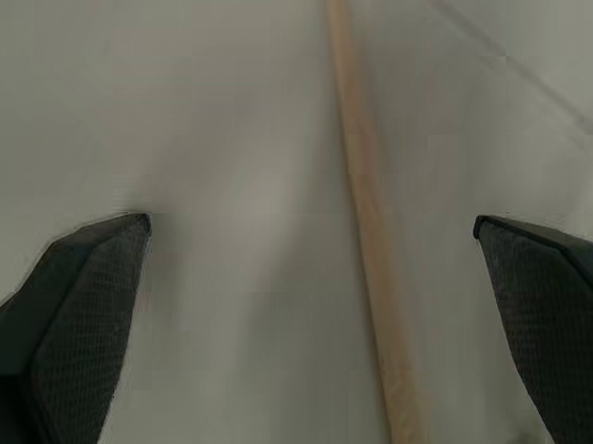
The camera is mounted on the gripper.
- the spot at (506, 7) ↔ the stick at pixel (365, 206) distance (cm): 8
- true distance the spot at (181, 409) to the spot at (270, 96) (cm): 7
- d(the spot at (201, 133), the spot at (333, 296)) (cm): 5
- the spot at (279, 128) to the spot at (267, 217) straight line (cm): 2
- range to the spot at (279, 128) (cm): 11
